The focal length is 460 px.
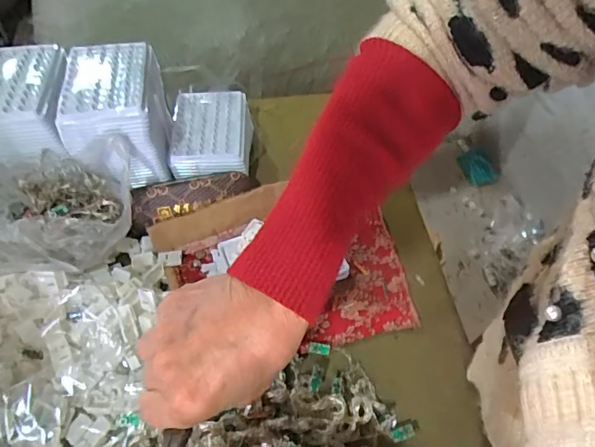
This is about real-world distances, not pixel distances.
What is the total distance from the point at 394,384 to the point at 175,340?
0.290 metres

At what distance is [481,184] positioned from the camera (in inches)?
60.41

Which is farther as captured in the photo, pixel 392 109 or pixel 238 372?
pixel 392 109

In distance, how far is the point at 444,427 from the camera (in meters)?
0.458

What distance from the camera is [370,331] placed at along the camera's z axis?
1.663ft

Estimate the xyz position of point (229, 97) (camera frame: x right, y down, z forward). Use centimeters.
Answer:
(-8.9, -16.6, 61.3)

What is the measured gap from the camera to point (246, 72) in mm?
1410

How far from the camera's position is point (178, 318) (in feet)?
0.899

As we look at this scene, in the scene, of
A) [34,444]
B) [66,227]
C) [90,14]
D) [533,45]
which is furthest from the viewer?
[90,14]

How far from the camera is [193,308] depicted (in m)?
0.276

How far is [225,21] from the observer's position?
129.9 cm

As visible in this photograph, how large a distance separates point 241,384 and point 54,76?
0.391 meters

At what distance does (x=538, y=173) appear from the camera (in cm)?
154.1

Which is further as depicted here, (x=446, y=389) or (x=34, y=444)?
(x=446, y=389)

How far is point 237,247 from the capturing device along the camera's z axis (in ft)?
1.766

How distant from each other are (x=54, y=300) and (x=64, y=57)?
251 millimetres

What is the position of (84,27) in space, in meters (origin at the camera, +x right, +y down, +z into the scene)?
(-0.551, -0.506, 1.202)

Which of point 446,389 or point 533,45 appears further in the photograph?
point 446,389

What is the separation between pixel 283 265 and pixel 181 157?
0.326m

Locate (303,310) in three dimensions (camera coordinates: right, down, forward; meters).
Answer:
(0.003, 0.049, 0.262)

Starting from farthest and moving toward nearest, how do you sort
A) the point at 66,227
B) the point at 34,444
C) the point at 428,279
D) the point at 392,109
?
the point at 428,279 → the point at 66,227 → the point at 34,444 → the point at 392,109

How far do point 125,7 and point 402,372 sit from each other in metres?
1.121

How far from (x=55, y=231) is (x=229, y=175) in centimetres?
19.4
